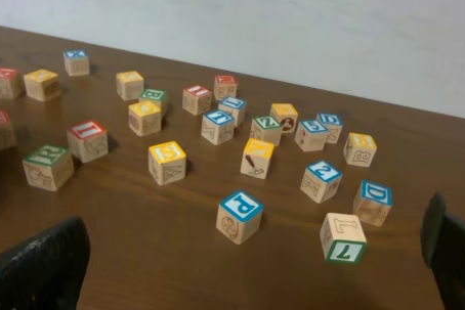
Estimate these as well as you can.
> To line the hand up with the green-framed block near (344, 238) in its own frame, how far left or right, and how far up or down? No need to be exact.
It's 8 centimeters right and 14 centimeters down in the gripper's frame.
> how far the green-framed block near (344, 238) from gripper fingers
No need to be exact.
Around 21 centimeters, I'd say.
